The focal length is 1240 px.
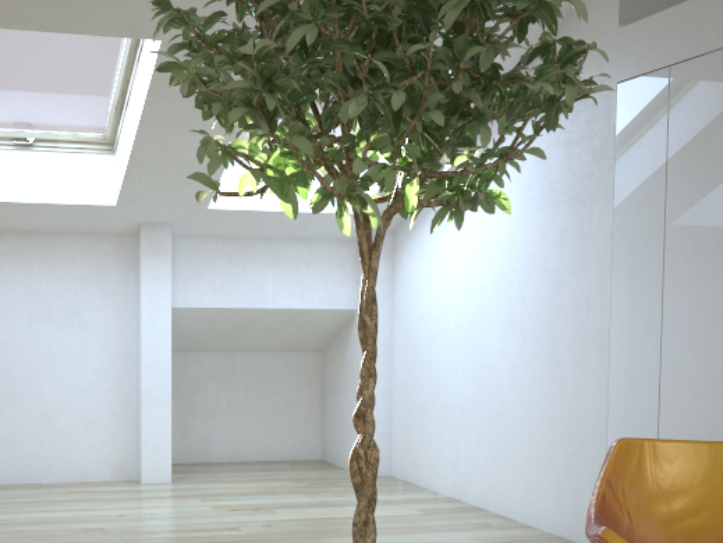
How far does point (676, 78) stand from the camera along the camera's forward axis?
5537 millimetres

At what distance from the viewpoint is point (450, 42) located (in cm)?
241

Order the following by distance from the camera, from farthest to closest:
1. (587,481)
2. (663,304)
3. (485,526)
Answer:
(485,526), (587,481), (663,304)

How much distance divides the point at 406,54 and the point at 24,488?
632cm

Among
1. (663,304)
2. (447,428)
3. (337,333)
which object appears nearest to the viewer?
(663,304)

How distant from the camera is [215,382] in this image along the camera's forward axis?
366 inches

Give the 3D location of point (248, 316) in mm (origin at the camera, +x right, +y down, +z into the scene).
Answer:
(-793, 320, 8677)

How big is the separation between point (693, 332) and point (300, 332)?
4.21 m

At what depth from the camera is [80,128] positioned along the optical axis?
771cm

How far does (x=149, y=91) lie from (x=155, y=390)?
7.48 ft

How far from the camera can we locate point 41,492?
25.1 ft

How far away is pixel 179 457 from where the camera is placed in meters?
9.18

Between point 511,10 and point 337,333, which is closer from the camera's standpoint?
point 511,10

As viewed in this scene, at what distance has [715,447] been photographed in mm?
4356

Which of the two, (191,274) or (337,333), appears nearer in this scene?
(191,274)

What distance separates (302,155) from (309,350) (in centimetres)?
741

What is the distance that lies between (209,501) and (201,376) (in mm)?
2022

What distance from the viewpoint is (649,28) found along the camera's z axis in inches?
227

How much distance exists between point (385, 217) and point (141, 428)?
6.08 m

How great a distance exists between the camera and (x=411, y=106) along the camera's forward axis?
2.09 metres

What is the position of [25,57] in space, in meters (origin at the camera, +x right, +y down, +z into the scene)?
(-1.85, -1.17, 6.94)

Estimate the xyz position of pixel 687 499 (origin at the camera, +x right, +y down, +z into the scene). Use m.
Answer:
(1.15, 0.80, 4.33)
